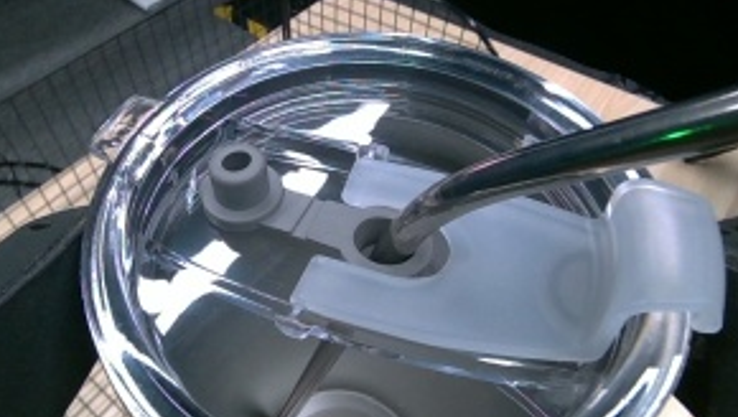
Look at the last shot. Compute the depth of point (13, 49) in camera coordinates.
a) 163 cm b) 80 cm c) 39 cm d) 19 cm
a
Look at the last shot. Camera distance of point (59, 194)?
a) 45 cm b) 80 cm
a
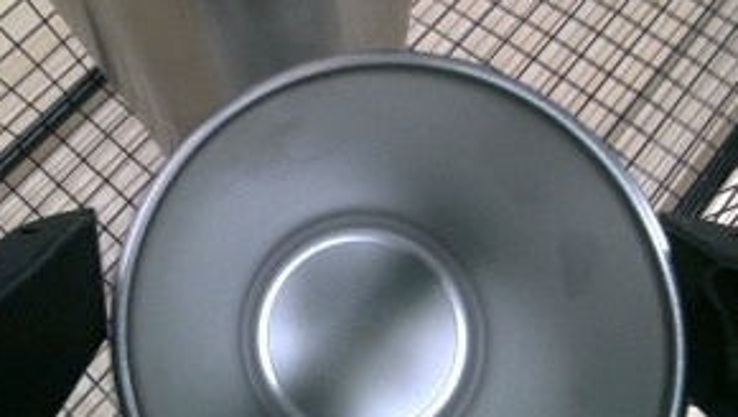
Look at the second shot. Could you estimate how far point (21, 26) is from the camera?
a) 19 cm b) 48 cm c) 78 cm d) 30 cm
a
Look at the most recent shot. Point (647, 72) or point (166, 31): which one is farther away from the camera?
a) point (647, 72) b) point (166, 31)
a
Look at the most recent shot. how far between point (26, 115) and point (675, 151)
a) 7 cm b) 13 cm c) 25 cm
c
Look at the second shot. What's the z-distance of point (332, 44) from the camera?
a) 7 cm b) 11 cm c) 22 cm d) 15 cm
b
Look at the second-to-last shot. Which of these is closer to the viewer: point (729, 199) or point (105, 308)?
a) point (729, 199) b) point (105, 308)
b
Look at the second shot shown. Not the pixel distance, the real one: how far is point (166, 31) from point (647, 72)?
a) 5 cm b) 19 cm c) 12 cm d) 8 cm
b
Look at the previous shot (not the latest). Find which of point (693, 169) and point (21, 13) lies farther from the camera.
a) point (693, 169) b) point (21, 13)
b
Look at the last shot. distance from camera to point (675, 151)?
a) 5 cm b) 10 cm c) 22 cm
c
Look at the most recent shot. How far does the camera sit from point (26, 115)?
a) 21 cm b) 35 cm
a
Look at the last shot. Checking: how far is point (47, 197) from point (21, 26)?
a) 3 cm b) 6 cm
b
